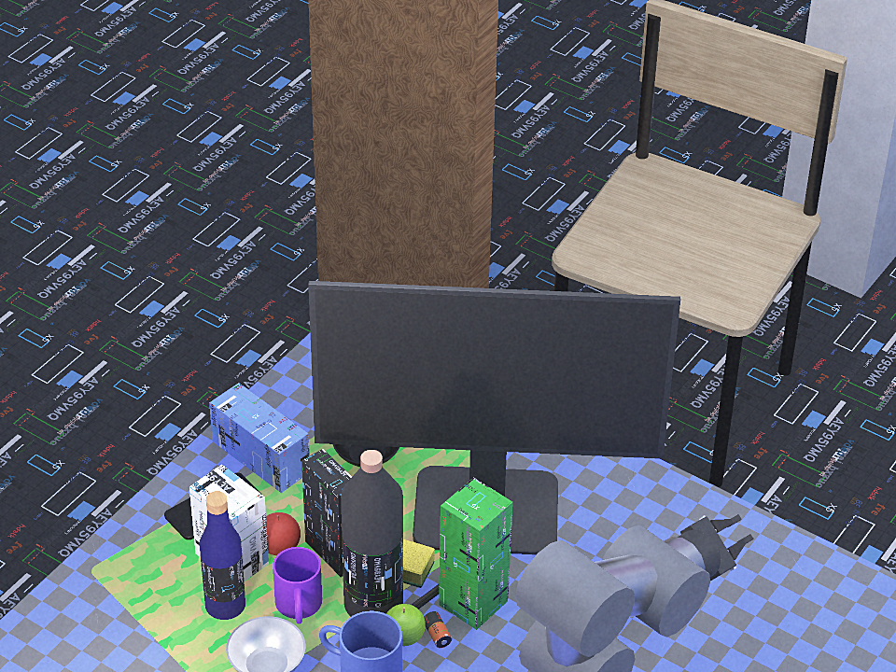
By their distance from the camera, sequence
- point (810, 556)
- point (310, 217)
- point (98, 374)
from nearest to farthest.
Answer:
point (810, 556) → point (98, 374) → point (310, 217)

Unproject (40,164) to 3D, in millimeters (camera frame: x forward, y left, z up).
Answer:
(5512, 982, 413)

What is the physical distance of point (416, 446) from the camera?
3.431 meters

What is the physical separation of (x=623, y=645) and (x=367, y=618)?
0.397 meters

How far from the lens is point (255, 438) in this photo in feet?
11.547

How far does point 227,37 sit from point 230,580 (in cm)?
283.0

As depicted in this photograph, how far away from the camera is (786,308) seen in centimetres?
517.5

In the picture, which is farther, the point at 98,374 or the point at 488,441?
the point at 98,374

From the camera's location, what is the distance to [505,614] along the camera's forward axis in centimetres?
338.2

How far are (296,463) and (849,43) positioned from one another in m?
1.843

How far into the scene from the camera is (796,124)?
15.047 feet

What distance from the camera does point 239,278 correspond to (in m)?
5.225

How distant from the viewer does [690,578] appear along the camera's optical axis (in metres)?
3.102

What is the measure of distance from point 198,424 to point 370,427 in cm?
153.9

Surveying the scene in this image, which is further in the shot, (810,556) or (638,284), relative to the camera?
(638,284)

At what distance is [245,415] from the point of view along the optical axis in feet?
11.643

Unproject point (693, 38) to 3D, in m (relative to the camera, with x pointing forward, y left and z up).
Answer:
(4.579, -0.490, 0.595)
